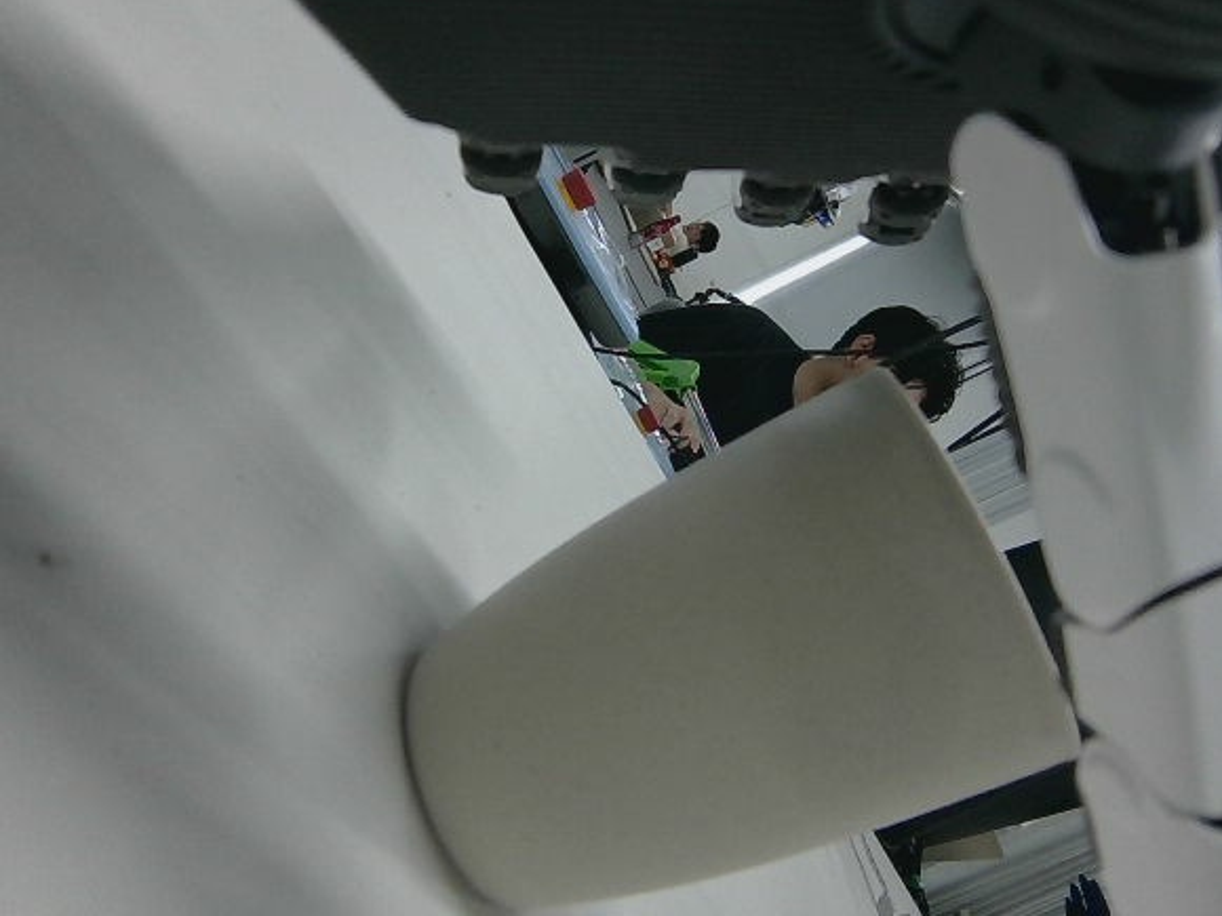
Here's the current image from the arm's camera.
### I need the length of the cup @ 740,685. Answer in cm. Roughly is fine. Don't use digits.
Eleven centimetres.

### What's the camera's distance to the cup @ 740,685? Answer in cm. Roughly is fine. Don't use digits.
Fifteen centimetres.

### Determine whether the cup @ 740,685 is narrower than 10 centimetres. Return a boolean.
True

